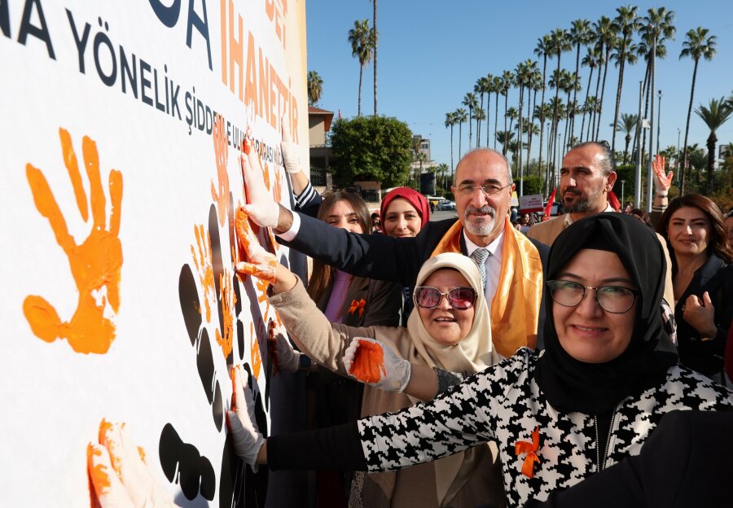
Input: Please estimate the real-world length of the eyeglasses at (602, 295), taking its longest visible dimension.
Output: It measures roughly 0.4 feet.
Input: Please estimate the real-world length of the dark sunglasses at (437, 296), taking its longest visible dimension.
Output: It measures roughly 0.4 feet.
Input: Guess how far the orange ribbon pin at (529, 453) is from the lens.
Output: Its depth is about 3.5 feet.
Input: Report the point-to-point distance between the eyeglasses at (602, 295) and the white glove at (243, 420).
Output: I'd say 2.2 feet.
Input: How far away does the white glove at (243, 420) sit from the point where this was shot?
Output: 4.0 feet, roughly.
